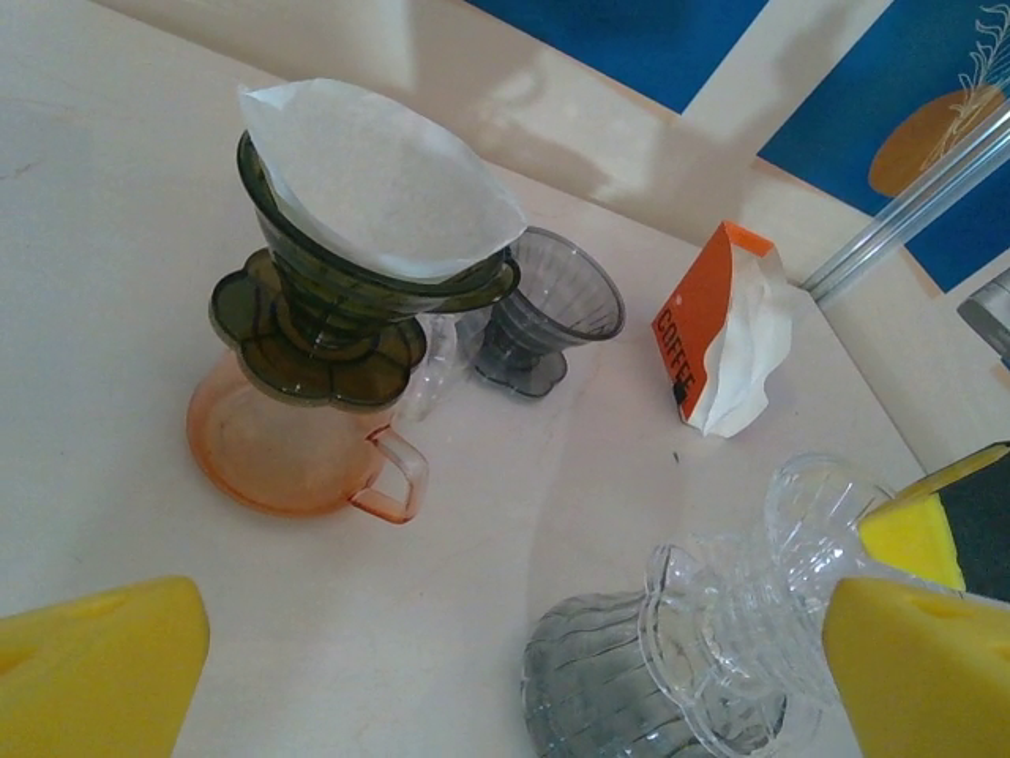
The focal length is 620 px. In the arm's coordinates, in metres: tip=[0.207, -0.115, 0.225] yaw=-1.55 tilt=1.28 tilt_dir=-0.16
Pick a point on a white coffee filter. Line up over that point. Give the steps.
White coffee filter: at (379, 174)
Spot straight below the gripper: below the picture
Gap right in the picture: about -0.033 m
Gap up in the picture: about 0.176 m
Picture right, in the arm's axes = (cos(yaw), sin(yaw)) = (cos(-1.55), sin(-1.55)) = (0.021, -1.000)
Picture up, in the arm's axes = (-sin(yaw), cos(yaw)) = (1.000, 0.021)
Move = gap right * picture right + gap up * picture up = -0.033 * (0.021, -1.000) + 0.176 * (1.000, 0.021) = (0.175, 0.037) m
Goal = tip + move = (0.207, -0.115) + (0.175, 0.037) = (0.382, -0.078) m
Distance to move = sqrt(0.175^2 + 0.037^2) = 0.179 m
Already lined up (within 0.02 m)? 0.179 >= 0.02, so no
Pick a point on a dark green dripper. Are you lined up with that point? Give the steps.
Dark green dripper: at (340, 292)
Spot straight below the gripper: below the picture
Gap right in the picture: about -0.032 m
Gap up in the picture: about 0.135 m
Picture right, in the arm's axes = (cos(yaw), sin(yaw)) = (cos(-1.55), sin(-1.55)) = (0.021, -1.000)
Picture up, in the arm's axes = (-sin(yaw), cos(yaw)) = (1.000, 0.021)
Move = gap right * picture right + gap up * picture up = -0.032 * (0.021, -1.000) + 0.135 * (1.000, 0.021) = (0.134, 0.035) m
Goal = tip + move = (0.207, -0.115) + (0.134, 0.035) = (0.341, -0.080) m
Distance to move = sqrt(0.134^2 + 0.035^2) = 0.138 m
Lined up (within 0.02 m)? 0.138 >= 0.02, so no
